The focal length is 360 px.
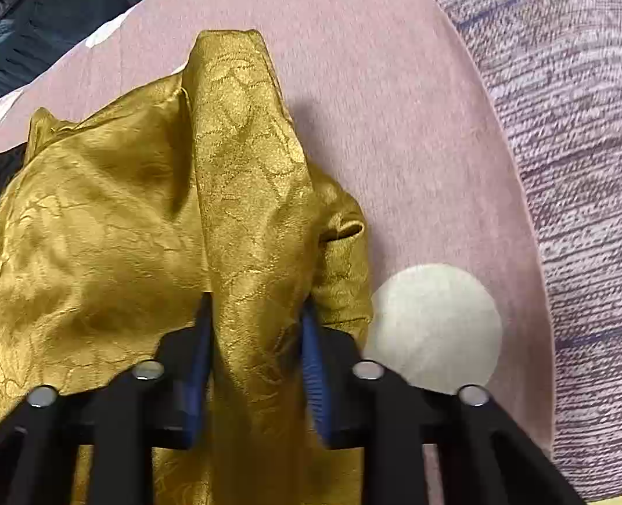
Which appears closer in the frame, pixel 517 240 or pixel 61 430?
pixel 61 430

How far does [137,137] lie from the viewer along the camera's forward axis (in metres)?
0.142

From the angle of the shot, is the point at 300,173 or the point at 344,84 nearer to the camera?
the point at 300,173

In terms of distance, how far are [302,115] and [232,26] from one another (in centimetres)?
9.7

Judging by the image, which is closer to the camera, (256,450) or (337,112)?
(256,450)

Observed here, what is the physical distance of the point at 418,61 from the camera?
0.171 m

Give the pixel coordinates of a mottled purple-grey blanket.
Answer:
(606, 154)

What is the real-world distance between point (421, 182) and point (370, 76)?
6.7 cm

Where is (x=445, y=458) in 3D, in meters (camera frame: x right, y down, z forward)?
(0.035, 0.051, 0.074)

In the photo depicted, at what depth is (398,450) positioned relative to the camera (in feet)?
0.203

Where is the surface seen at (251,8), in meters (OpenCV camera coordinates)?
(-0.037, -0.173, 0.210)

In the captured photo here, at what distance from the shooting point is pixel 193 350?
91 mm

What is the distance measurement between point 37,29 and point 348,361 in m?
0.980

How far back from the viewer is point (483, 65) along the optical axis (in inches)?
6.10

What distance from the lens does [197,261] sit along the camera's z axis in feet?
0.460

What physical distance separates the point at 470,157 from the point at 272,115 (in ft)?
0.331

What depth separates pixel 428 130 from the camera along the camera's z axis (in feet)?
0.552

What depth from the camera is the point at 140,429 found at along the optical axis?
60 mm

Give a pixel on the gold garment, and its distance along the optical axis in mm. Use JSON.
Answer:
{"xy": [83, 253], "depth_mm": 128}
